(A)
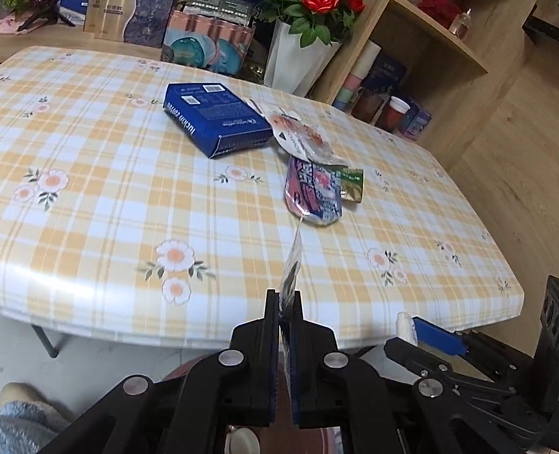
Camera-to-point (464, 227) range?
0.624 m
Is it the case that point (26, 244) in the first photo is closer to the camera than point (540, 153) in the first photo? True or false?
True
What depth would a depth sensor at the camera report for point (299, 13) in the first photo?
0.554 m
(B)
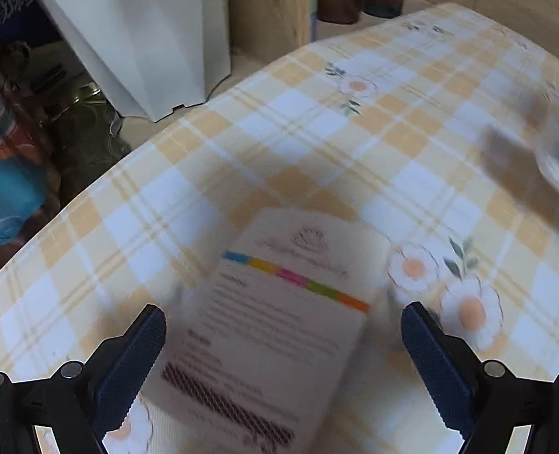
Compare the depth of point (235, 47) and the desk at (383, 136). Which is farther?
Point (235, 47)
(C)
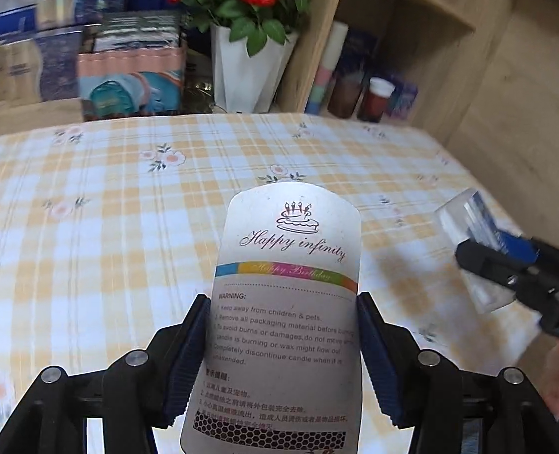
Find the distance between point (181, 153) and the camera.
0.437 m
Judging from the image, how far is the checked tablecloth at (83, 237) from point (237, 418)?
0.300 m
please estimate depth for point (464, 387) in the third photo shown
0.064 m
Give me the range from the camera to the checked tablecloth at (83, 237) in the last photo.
0.294 m
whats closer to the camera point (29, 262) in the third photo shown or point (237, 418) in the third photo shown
Point (237, 418) in the third photo shown
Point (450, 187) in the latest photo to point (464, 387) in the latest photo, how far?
0.614 m
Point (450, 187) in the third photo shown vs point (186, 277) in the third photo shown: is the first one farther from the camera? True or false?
True
